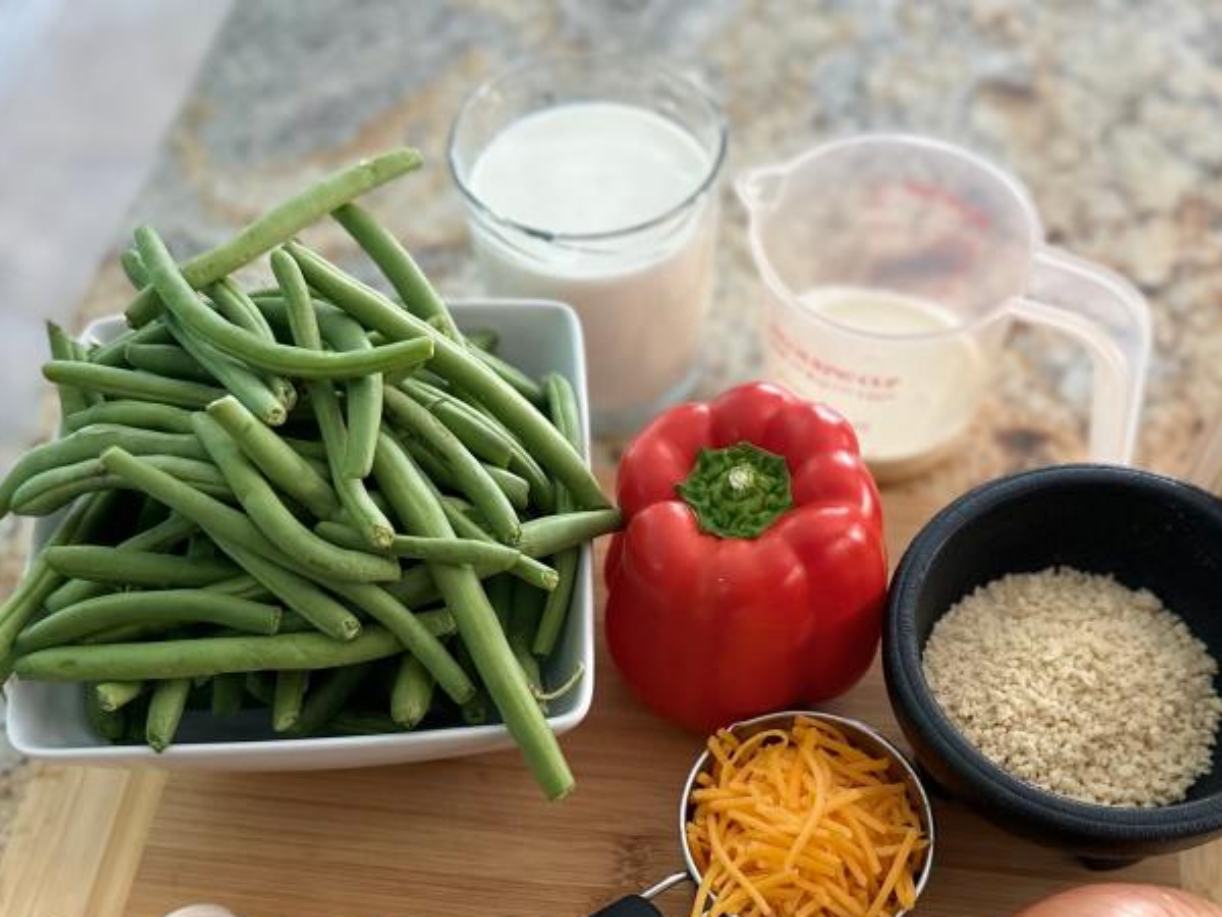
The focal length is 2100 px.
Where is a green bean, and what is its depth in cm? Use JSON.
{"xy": [218, 657], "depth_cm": 60.0}
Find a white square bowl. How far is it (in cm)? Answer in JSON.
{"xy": [249, 732], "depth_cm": 61.9}
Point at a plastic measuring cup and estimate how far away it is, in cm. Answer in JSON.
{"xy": [927, 292], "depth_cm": 76.5}
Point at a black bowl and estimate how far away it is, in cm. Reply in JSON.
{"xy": [1161, 563], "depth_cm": 65.5}
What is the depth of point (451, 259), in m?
0.803
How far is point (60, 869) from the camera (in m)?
0.651
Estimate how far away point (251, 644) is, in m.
0.601
